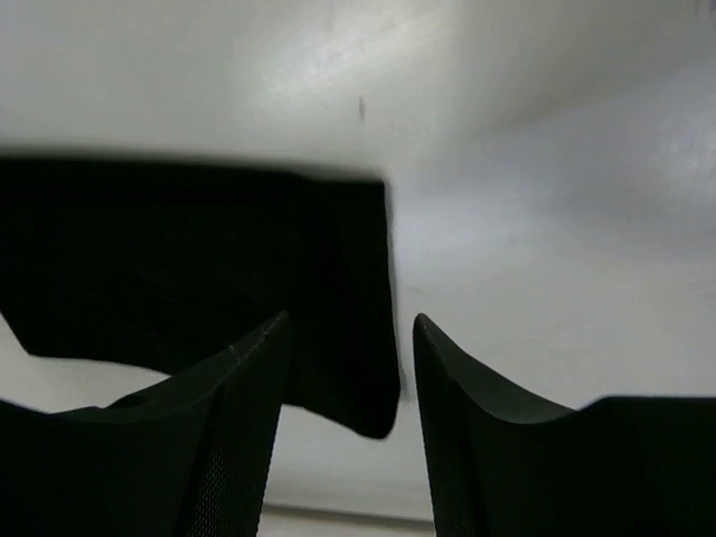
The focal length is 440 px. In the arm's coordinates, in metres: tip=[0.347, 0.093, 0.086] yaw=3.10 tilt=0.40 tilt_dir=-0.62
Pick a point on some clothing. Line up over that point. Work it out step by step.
Clothing: at (190, 257)
Where the gripper would land: (410, 215)
Offset right in the image ~ -0.123 m
Offset up in the image ~ -0.043 m
Image right, in the arm's axes = (cos(yaw), sin(yaw)) = (cos(3.10), sin(3.10)) = (-0.999, 0.042)
Image up, in the arm's axes = (-sin(yaw), cos(yaw)) = (-0.042, -0.999)
Move = offset right * image right + offset up * image up = -0.123 * (-0.999, 0.042) + (-0.043) * (-0.042, -0.999) = (0.125, 0.038) m
New position = tip + move = (0.347, 0.093) + (0.125, 0.038) = (0.472, 0.131) m
Length of the move = sqrt(0.125**2 + 0.038**2) = 0.131 m
Lined up to begin with (within 0.02 m)? 0.131 >= 0.02, so no
